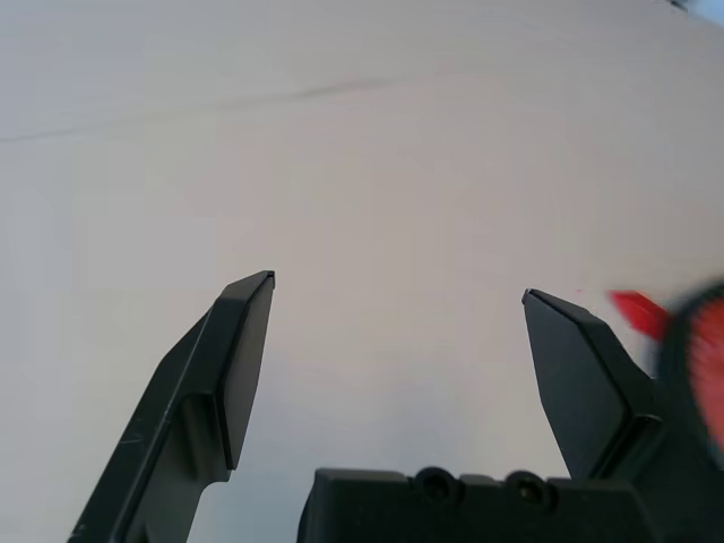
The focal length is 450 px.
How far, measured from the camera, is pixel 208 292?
0.767 feet

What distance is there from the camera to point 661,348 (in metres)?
0.226

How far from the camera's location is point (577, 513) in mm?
58

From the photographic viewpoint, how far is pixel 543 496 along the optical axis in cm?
6.0

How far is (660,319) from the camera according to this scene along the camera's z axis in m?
0.238

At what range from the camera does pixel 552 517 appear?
5.7 cm

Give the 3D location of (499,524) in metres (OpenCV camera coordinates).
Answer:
(0.018, 0.032, 0.056)

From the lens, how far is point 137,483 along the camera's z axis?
0.062 metres

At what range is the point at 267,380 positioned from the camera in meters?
0.204

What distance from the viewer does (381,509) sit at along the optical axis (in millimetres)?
58
